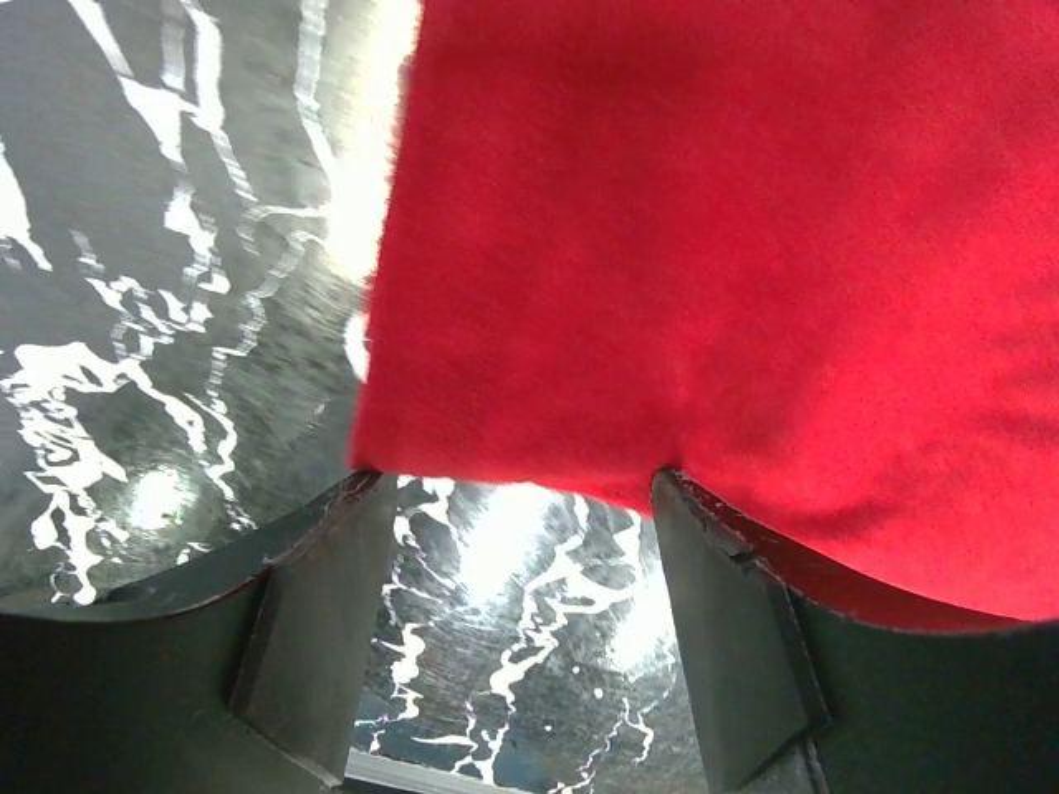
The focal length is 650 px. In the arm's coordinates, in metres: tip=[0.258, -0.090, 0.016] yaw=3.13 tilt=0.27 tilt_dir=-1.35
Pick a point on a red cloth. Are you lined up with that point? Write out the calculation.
Red cloth: pixel (737, 243)
Where the gripper would land: (524, 484)
Gap right in the picture ≈ 0.037 m
Gap up in the picture ≈ 0.059 m
Picture right, in the arm's axes = (cos(yaw), sin(yaw)) = (cos(3.13), sin(3.13)) = (-1.000, 0.012)
Picture up, in the arm's axes = (-sin(yaw), cos(yaw)) = (-0.012, -1.000)
Move = gap right · picture right + gap up · picture up = 0.037 · (-1.000, 0.012) + 0.059 · (-0.012, -1.000) = (-0.038, -0.059) m
Target = tip + move = (0.258, -0.090) + (-0.038, -0.059) = (0.220, -0.149) m
Length of the move = √((-0.038)² + (-0.059)²) = 0.070 m
Lined up (within 0.02 m)? 0.070 ≥ 0.02, so no
